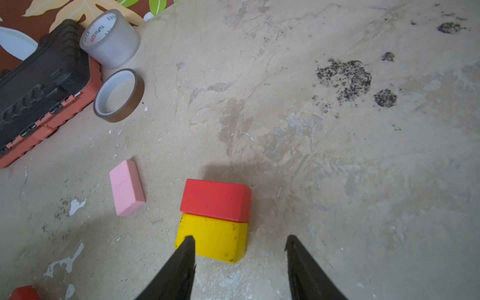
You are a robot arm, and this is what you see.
**Question:** In the picture, would the black tool case @ (52, 75) be moved right or left to get to the yellow block @ (219, 235)?
**Answer:** Right

**Question:** If the robot picked up the red block @ (212, 199), would it need to carry it left or right to reach the black tool case @ (52, 75)?
**Answer:** Left

**Question:** In the picture, does the path from the red block @ (212, 199) to the black tool case @ (52, 75) go down or up?
**Answer:** Up

**Question:** When the yellow block @ (219, 235) is the comparison point, does the black tool case @ (52, 75) sit farther from the camera or closer to it?
**Answer:** Farther

**Question:** Using the wrist camera's axes, express the position of the pale pink block @ (129, 198) relative to the yellow block @ (219, 235) as left/right, up/down and forward/back distances. Answer in millimeters.
**Answer:** Left by 114 millimetres, up by 13 millimetres, forward by 60 millimetres

**Question:** Camera-relative depth: does the black tool case @ (52, 75) move closer or farther to get to the red block @ (212, 199)?
**Answer:** Closer

